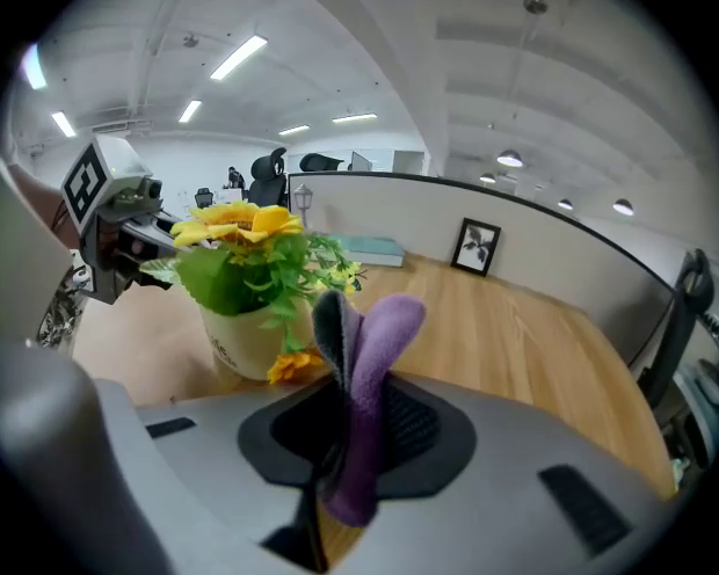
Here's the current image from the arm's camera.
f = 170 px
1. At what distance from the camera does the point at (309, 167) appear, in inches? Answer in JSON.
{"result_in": 40.8}
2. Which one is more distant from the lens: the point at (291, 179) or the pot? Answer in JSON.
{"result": "point at (291, 179)"}
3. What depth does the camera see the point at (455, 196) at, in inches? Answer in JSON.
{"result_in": 17.4}
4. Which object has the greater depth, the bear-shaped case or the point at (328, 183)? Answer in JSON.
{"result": null}
